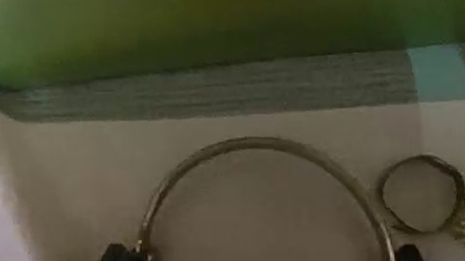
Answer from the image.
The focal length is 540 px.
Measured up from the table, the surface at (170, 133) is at 0.0 inches.
